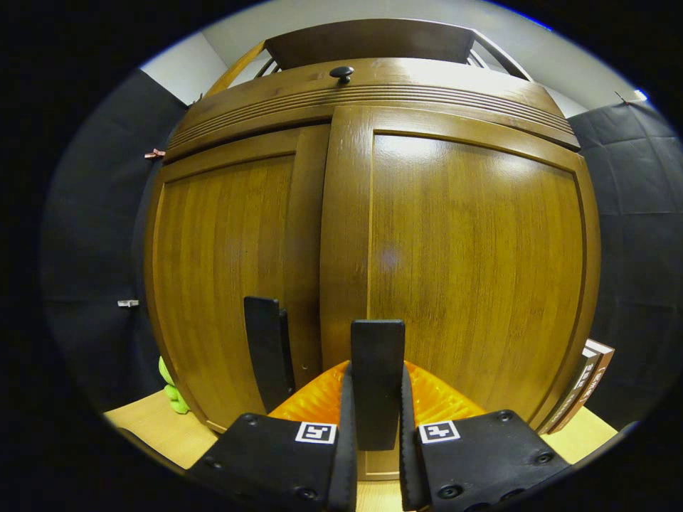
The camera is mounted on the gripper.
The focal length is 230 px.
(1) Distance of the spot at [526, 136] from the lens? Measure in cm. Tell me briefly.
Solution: It's roughly 13.3 centimeters from the lens.
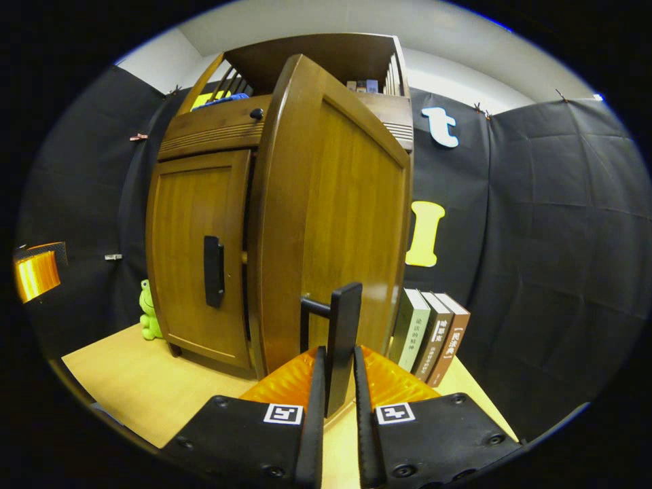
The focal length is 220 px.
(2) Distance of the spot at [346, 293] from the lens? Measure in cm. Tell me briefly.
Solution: It's roughly 12.1 centimeters from the lens.
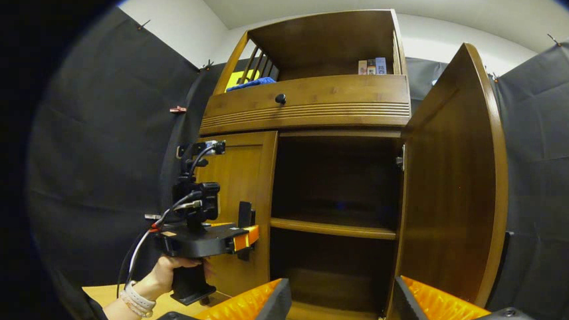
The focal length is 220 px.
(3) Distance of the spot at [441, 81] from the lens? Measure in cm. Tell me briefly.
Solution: It's roughly 15.8 centimeters from the lens.
